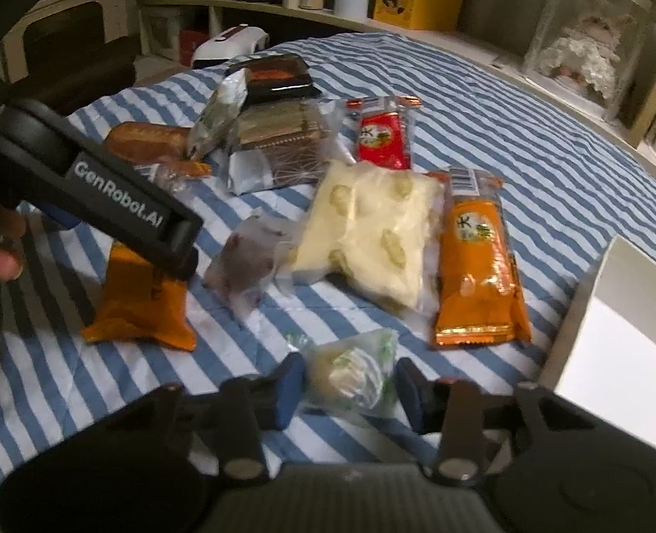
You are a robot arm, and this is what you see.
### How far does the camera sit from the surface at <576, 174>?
Around 27.7cm.

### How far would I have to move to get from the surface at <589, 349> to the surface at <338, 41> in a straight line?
Around 49.5cm.

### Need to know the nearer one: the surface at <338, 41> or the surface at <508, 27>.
The surface at <338, 41>.

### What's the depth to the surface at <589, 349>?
Around 17.7cm.

